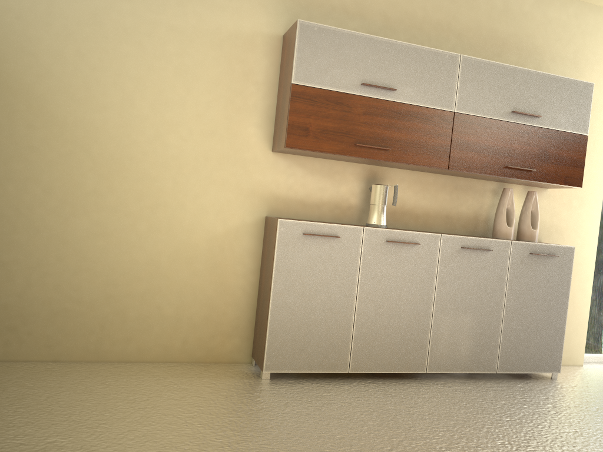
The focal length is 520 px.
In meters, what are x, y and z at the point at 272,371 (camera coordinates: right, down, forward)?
(-0.18, 0.91, 3.27)

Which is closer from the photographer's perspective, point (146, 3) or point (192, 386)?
point (192, 386)

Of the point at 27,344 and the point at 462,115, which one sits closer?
the point at 27,344

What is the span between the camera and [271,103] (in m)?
3.52

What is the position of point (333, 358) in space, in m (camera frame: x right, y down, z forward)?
(0.20, 0.86, 3.39)

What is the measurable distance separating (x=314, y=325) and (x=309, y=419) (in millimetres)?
724

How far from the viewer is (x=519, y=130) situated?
3.71 m

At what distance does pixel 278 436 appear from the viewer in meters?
2.49

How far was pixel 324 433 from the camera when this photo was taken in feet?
8.44

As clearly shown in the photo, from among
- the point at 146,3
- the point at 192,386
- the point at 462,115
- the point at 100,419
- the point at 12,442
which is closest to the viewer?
the point at 12,442

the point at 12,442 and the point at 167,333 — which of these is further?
the point at 167,333

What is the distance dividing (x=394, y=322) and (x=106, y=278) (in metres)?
1.89

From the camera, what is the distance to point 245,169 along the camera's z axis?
349 centimetres

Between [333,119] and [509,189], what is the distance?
1.52 metres

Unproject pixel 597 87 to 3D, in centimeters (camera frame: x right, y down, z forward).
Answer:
(245, -115, 432)

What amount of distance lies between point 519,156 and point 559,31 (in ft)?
4.12

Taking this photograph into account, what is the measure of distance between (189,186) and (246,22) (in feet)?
3.77

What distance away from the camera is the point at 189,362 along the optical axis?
346 centimetres

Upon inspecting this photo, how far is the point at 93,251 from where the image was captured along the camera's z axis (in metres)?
3.24

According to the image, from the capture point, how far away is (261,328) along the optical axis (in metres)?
3.39

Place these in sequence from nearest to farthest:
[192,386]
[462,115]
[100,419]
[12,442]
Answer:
[12,442] → [100,419] → [192,386] → [462,115]

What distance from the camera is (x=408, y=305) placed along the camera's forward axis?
353 centimetres

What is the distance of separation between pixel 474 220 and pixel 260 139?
1784mm
